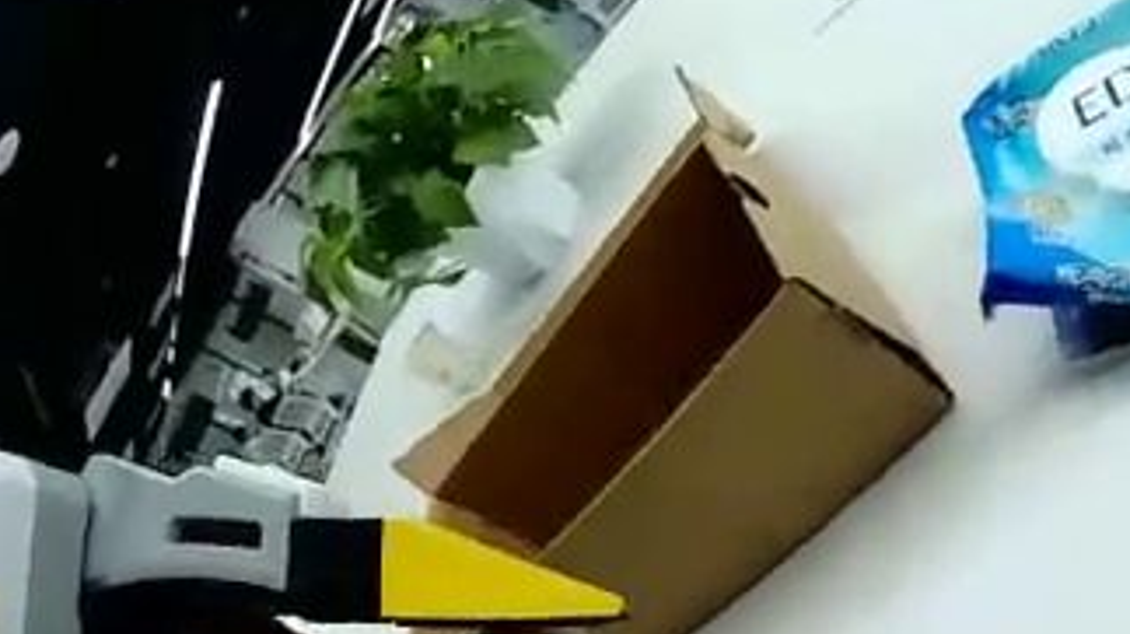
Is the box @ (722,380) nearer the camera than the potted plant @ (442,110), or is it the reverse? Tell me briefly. Looks like the box.
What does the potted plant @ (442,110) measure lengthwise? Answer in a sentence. I make the potted plant @ (442,110) about 14.5 in.
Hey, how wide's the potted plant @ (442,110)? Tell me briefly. Something like 6.2 in.
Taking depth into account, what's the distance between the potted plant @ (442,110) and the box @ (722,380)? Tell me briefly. Straight line: 22.6 in.
